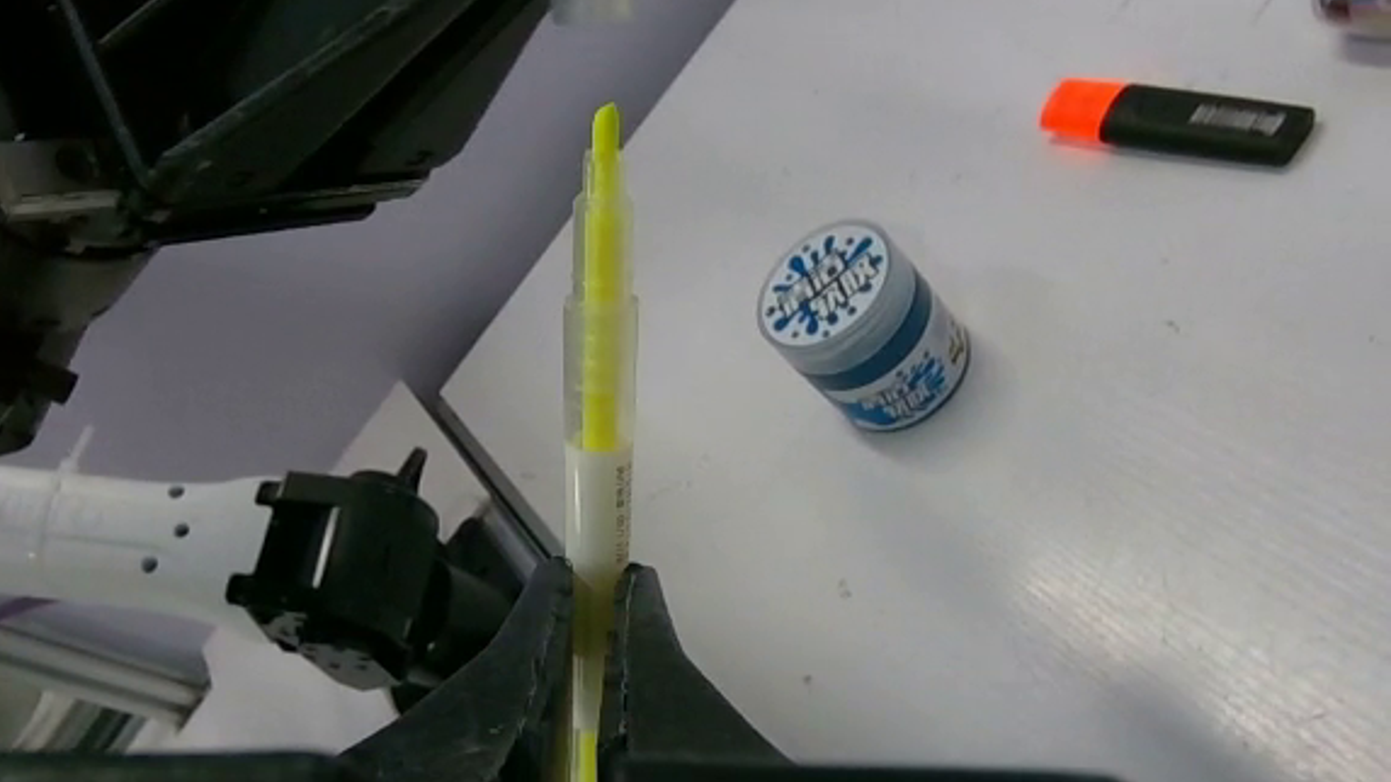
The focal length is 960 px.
Operator: Looking at the orange-ended marker, how wide is it? [centimeters]
Robot: 2.5
Operator: Which would the camera see as farther away: the orange-ended marker or the thin yellow pen?
Robot: orange-ended marker
Operator: From the image, estimate how long the orange-ended marker really is. [centimeters]
Robot: 10.6
